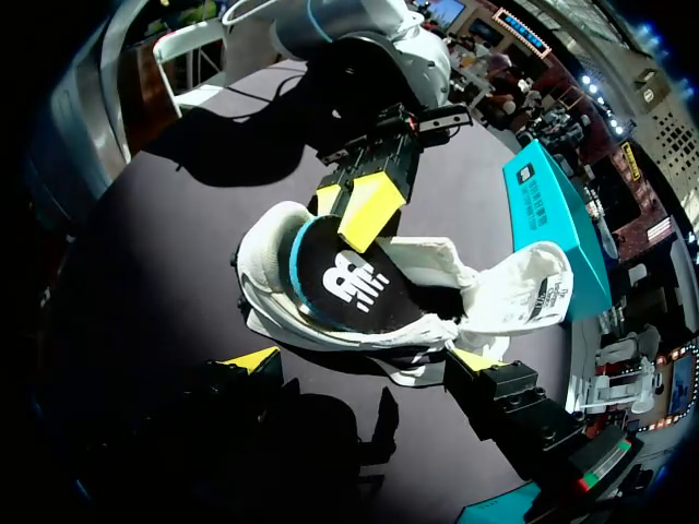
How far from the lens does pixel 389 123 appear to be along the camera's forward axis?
0.430 ft

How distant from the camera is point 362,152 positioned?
14.6cm

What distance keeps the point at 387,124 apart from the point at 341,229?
82 mm

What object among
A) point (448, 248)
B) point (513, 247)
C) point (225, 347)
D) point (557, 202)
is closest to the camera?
point (448, 248)

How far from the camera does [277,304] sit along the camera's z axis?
0.12 meters

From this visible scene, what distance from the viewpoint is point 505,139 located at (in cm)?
289.5

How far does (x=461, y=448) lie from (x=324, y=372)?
211mm

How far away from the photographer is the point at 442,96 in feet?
0.59

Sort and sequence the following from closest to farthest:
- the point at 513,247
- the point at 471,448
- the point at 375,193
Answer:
the point at 375,193, the point at 471,448, the point at 513,247

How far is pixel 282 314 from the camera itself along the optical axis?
0.12 meters

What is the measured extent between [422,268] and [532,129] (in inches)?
202.14

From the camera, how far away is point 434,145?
148 mm

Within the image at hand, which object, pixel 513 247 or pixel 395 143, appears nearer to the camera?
pixel 395 143

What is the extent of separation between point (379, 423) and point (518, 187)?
0.55m

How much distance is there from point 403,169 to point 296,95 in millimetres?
355

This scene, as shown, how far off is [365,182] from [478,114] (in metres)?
3.00

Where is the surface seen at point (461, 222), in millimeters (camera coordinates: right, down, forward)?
(156, -75, 345)

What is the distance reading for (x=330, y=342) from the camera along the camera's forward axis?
5.21 inches

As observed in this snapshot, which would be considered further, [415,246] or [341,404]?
[341,404]

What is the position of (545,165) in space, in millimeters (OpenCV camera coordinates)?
(397, -227, 352)

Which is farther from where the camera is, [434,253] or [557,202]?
[557,202]

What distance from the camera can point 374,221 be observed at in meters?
0.12

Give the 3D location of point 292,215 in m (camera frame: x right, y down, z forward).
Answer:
(-0.037, -0.027, 0.111)
